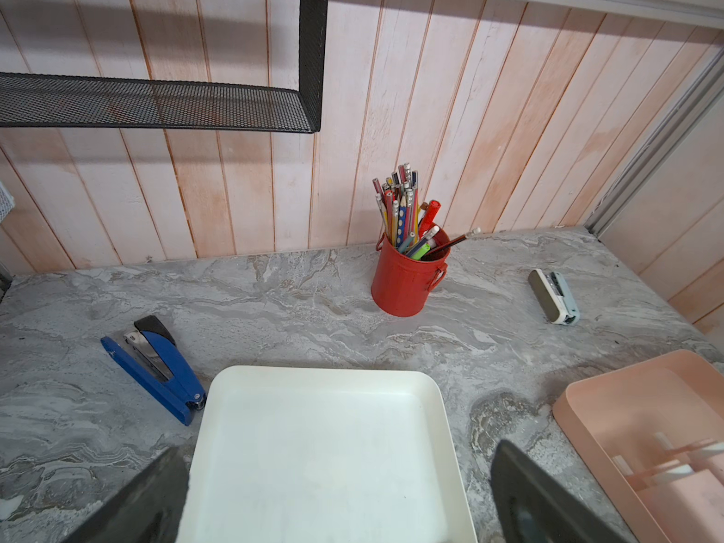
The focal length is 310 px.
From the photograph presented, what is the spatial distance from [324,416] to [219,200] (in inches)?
13.32

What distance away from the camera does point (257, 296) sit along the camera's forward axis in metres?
0.468

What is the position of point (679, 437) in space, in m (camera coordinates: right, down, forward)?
(0.412, 0.203, 0.433)

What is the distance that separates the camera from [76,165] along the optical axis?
385mm

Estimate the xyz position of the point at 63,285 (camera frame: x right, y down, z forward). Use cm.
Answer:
(-44.1, 1.9, 42.5)

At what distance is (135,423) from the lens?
0.325 metres

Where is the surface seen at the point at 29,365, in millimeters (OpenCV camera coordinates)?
(-406, 107, 346)

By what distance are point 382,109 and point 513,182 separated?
1.049 ft

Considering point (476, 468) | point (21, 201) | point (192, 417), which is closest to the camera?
point (192, 417)

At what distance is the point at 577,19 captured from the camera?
1.557 feet

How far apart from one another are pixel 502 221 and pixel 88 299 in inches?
30.00

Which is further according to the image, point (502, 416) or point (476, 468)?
point (502, 416)

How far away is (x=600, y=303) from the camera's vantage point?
58.5cm

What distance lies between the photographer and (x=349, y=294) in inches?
19.75

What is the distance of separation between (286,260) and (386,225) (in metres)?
0.205

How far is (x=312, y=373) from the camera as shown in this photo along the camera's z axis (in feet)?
1.223

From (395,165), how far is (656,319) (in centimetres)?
52.1

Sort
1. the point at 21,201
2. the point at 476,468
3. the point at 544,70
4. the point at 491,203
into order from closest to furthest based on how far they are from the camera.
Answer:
1. the point at 476,468
2. the point at 21,201
3. the point at 544,70
4. the point at 491,203

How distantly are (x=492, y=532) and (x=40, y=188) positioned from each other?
669 millimetres

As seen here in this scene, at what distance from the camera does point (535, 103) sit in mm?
542

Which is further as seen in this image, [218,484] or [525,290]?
[525,290]

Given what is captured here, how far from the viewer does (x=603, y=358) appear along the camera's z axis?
0.502 m

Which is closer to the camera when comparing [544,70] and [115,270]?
[115,270]
